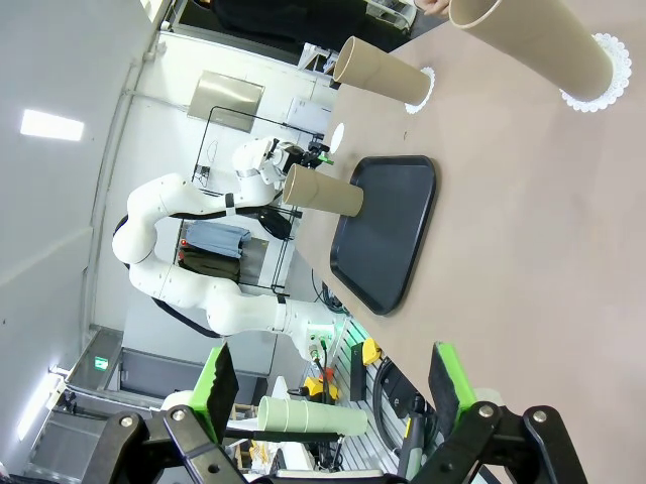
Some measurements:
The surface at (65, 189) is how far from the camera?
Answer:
About 2896 mm.
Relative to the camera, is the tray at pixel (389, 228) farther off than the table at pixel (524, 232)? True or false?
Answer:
True.
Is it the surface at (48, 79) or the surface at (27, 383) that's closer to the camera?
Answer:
The surface at (48, 79).
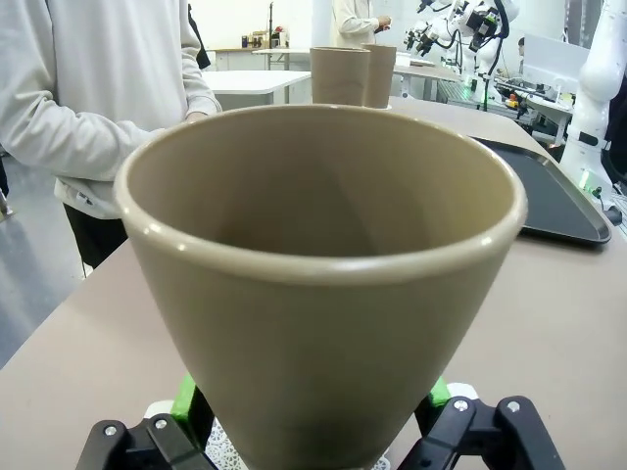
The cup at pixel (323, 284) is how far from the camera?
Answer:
About 56 mm.
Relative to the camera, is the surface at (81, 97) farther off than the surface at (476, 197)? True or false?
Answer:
True.
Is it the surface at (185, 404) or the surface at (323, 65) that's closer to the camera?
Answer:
The surface at (185, 404).
